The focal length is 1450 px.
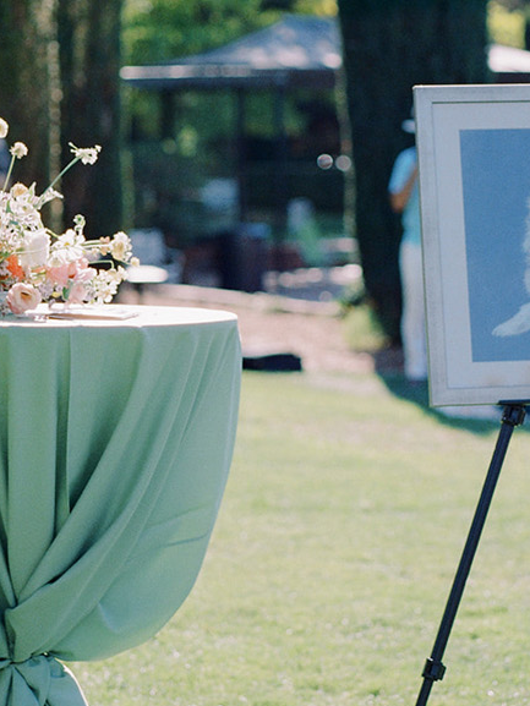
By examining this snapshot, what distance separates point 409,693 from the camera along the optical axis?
4.80 metres

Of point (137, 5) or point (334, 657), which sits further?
point (137, 5)

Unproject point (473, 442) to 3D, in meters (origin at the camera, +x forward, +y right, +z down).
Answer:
(9.01, 1.30, 0.56)

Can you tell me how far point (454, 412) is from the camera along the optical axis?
1009 centimetres

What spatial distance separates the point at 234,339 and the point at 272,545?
10.6 ft

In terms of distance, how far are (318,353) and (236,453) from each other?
4232mm

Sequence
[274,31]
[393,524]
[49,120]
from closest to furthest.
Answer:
[393,524] < [49,120] < [274,31]

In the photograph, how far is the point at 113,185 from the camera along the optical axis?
1558cm

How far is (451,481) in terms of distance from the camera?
7.97 metres

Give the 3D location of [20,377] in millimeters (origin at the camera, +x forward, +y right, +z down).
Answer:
(3274, -543, 54)

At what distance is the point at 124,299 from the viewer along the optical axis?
46.2 feet

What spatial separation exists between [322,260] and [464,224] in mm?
17245

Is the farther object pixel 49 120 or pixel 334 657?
pixel 49 120

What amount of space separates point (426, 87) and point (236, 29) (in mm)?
25076

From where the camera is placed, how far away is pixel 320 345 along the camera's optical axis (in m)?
13.1

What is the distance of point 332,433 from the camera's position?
9.23 meters

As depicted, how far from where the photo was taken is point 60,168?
40.8 feet

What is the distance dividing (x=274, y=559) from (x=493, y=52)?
15728mm

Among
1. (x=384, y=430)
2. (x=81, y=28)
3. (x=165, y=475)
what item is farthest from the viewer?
(x=81, y=28)

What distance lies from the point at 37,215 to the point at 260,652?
2141mm

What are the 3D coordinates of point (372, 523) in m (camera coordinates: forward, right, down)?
(7.06, 0.53, 0.83)

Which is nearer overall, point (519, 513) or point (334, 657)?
point (334, 657)

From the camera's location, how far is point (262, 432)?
9114mm
